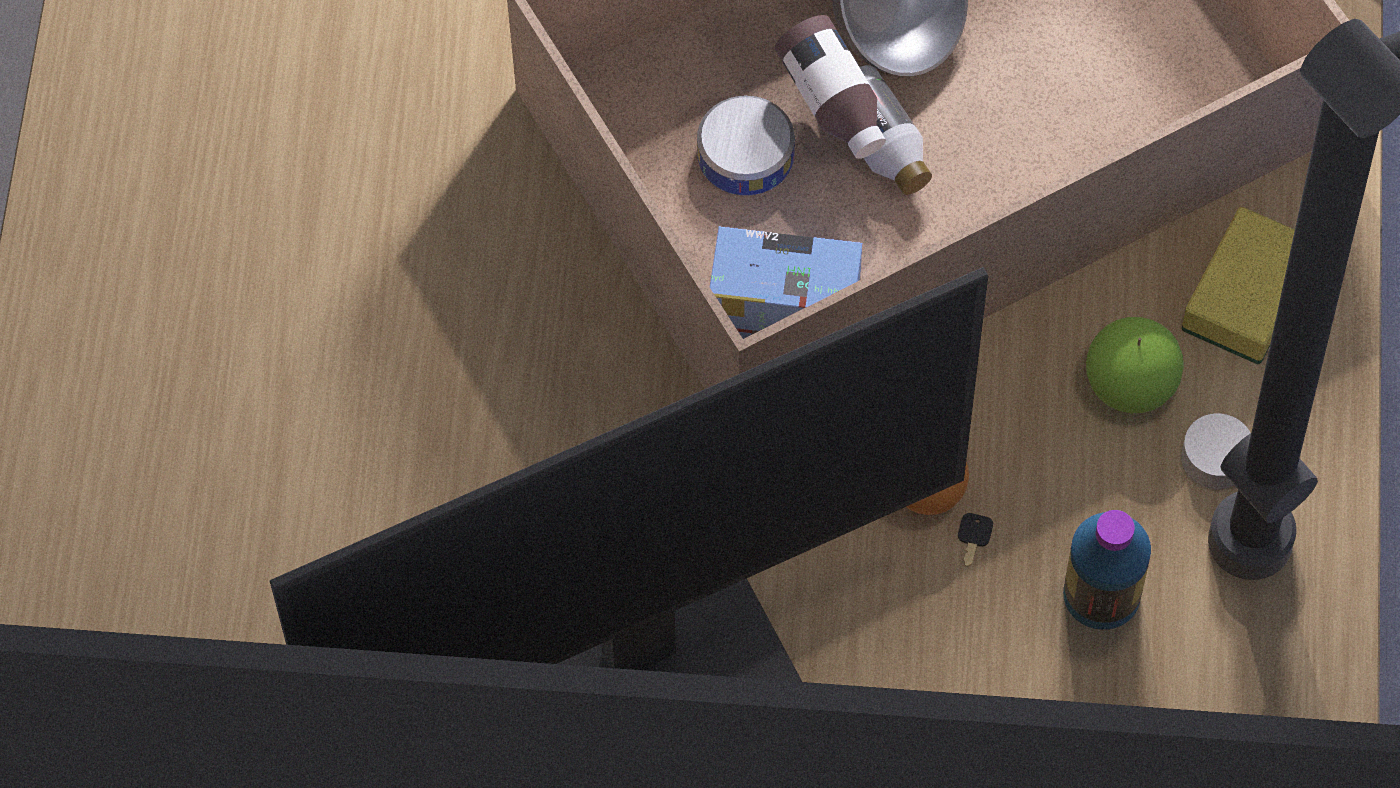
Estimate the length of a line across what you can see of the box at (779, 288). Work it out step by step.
True size: about 10.3 cm
Opposite edges: (710, 280), (831, 294)
Size in pixels = sqrt((831 - 710)^2 + (294 - 280)^2) = 122 px
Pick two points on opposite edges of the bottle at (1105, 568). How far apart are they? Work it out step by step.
True size: about 6.3 cm
Opposite edges: (1068, 561), (1145, 577)
Size in pixels = sqrt((1145 - 1068)^2 + (577 - 561)^2) = 79 px
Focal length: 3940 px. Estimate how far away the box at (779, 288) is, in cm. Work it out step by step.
Depth = focal length * true size / size in pixels = 3940 * 10.3 / 122 = 332.6 cm
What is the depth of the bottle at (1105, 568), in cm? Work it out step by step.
Depth = focal length * true size / size in pixels = 3940 * 6.3 / 79 = 314.2 cm
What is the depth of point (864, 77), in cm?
338.3
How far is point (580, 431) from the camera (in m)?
3.333
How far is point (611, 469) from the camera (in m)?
2.845
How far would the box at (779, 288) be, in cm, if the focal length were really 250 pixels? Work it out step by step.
Depth = focal length * true size / size in pixels = 250 * 10.3 / 122 = 21.1 cm
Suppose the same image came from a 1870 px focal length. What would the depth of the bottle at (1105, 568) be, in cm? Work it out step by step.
Depth = focal length * true size / size in pixels = 1870 * 6.3 / 79 = 149.1 cm
